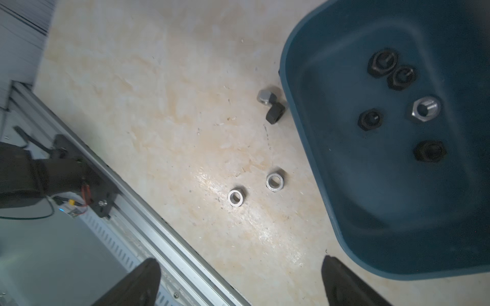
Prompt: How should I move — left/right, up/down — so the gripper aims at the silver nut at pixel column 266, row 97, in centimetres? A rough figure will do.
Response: right: 3, then up: 6

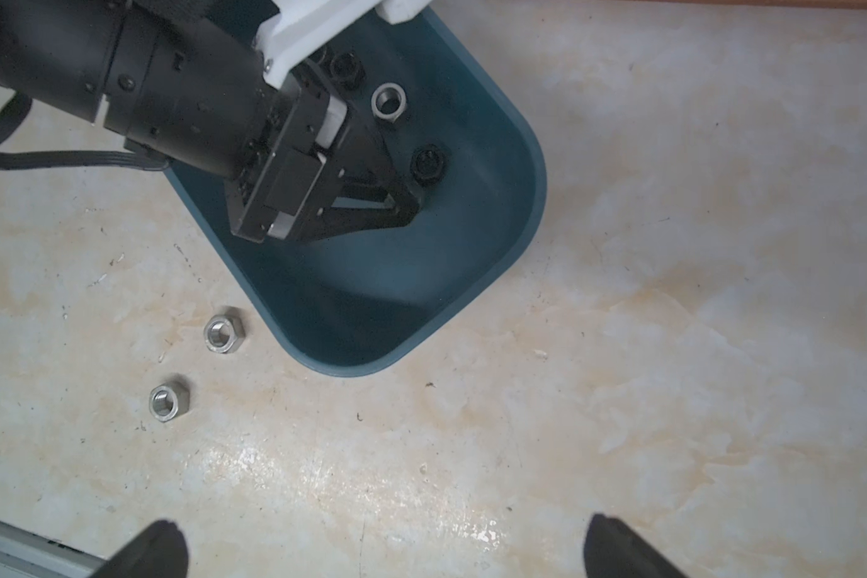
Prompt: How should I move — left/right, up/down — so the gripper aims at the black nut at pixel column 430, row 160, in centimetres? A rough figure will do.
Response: right: 3, then up: 3

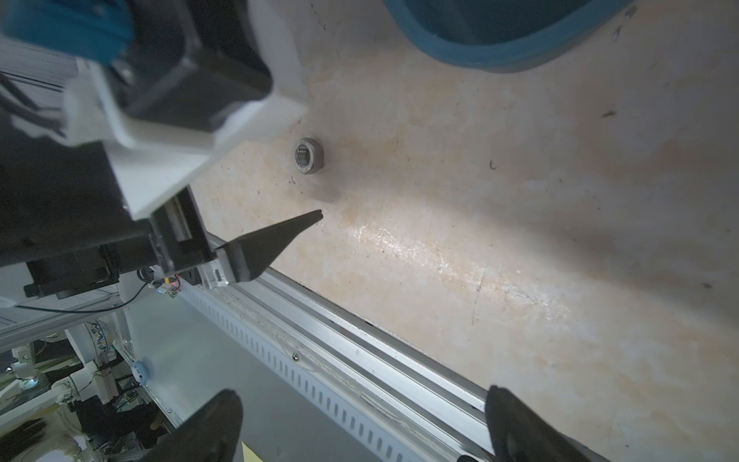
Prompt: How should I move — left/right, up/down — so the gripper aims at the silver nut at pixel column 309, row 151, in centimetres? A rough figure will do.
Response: left: 5, then up: 6

